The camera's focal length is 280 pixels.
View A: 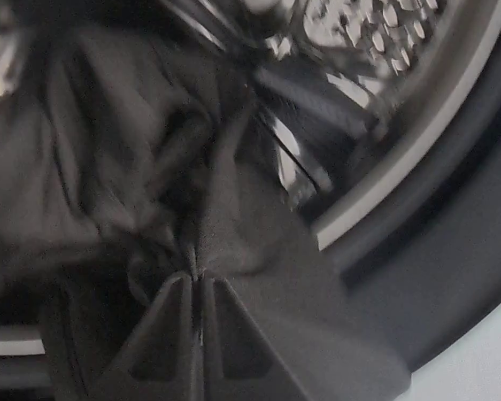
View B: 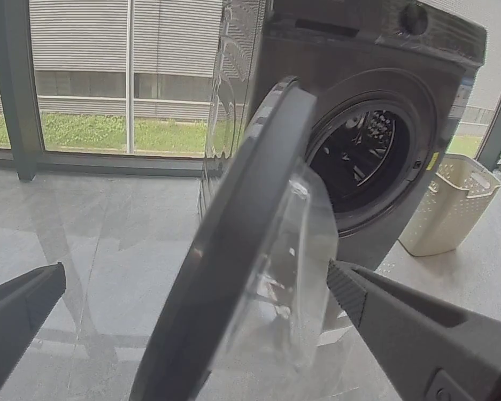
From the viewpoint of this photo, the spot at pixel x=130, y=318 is 27.8 in away.
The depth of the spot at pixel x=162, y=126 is 43.9 in.
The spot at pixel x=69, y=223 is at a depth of 34.4 in.
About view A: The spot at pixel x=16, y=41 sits 5.6 in from the camera.
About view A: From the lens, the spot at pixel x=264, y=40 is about 10.8 in away.
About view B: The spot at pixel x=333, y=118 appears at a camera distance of 20.6 in.
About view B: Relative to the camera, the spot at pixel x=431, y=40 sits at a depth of 17.9 in.
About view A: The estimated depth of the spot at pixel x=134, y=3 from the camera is 6.5 in.
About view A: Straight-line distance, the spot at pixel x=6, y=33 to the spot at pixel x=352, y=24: 12.1 in.
